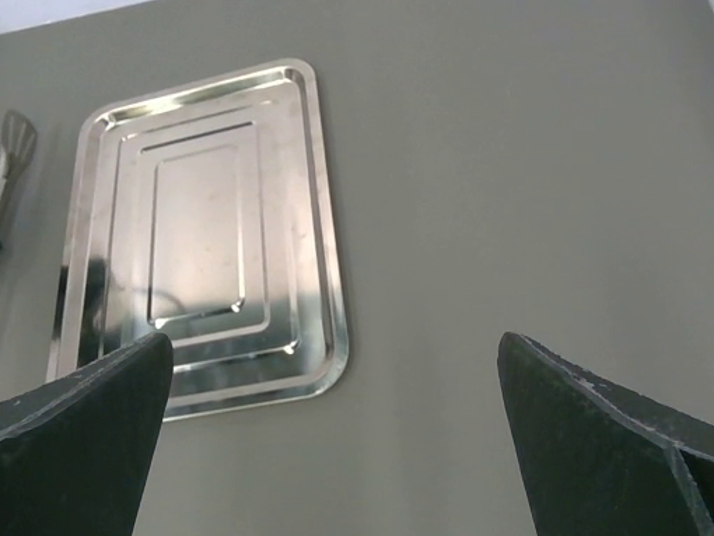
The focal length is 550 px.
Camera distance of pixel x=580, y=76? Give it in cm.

48.7 centimeters

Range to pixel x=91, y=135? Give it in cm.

56.8 centimeters

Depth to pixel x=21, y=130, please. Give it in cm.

60.3 centimeters

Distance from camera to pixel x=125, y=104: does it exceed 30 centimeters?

yes

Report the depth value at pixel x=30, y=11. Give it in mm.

669 millimeters

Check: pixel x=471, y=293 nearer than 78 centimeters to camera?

yes

